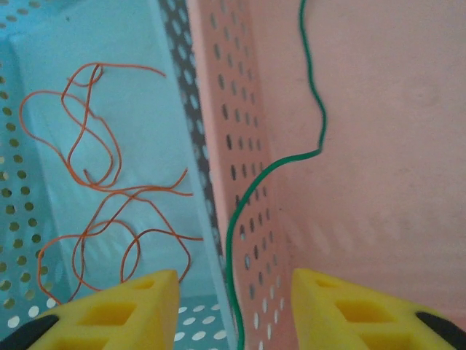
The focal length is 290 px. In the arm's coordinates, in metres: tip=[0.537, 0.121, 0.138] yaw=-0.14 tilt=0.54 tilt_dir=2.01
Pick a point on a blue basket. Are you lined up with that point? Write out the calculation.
Blue basket: at (51, 38)
Spot straight below the gripper: (284, 223)
Error right in the picture: about -0.209 m
Error up in the picture: about 0.161 m
Picture right, in the arm's axes = (cos(yaw), sin(yaw)) = (cos(-0.14), sin(-0.14)) = (0.990, -0.140)
Picture up, in the arm's axes = (-sin(yaw), cos(yaw)) = (0.140, 0.990)
Move = error right * picture right + error up * picture up = -0.209 * (0.990, -0.140) + 0.161 * (0.140, 0.990) = (-0.184, 0.189) m
Goal = tip + move = (0.537, 0.121) + (-0.184, 0.189) = (0.353, 0.310) m
Length of the move = sqrt((-0.184)^2 + 0.189^2) = 0.264 m
Lined up (within 0.02 m)? 0.264 >= 0.02, so no
